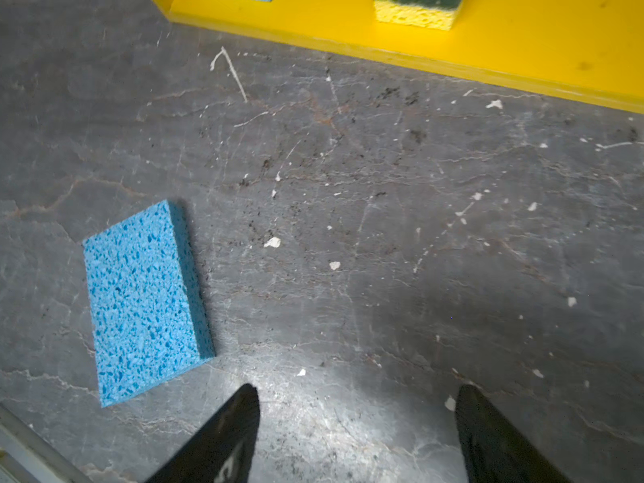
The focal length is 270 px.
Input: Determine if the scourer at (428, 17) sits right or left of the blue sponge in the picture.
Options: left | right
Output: right
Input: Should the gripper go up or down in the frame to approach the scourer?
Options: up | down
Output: up
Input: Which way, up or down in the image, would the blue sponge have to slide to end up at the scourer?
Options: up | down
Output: up
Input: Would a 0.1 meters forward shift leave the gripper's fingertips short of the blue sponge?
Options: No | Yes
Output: No
